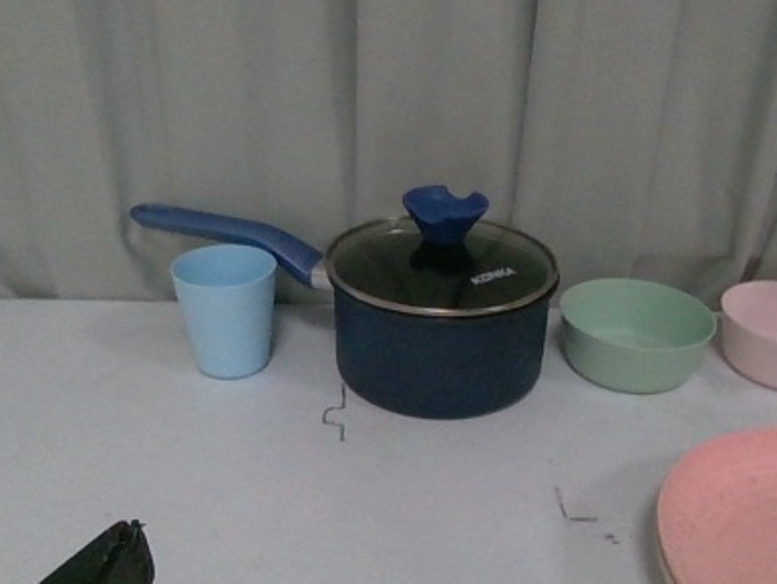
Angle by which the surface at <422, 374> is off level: 82 deg
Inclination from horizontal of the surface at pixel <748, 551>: 2 deg
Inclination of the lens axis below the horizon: 26 deg
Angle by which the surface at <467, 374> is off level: 83 deg
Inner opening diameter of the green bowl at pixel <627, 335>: 109 millimeters
